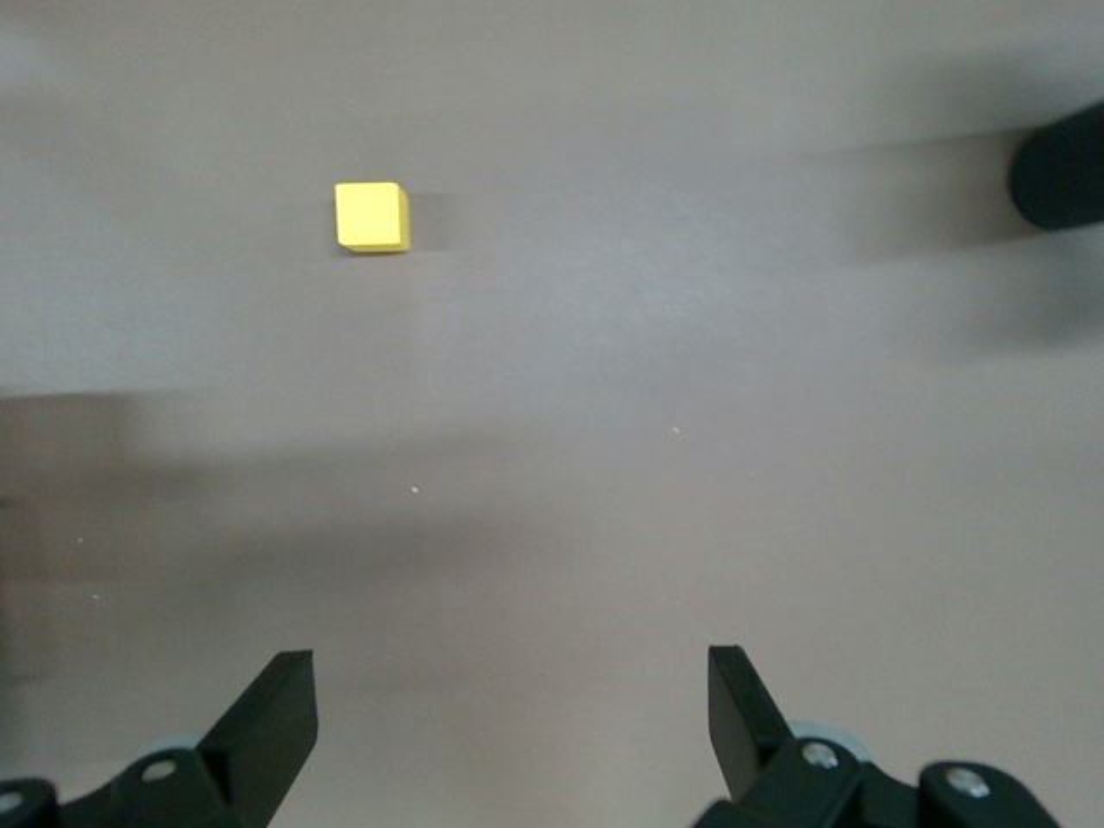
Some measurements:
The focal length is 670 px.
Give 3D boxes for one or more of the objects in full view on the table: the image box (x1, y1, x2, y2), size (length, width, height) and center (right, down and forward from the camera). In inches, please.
1. yellow cube: [335, 183, 411, 252]; [2.1, 2.0, 2.0]; [-5.8, -6.4, 22.1] in

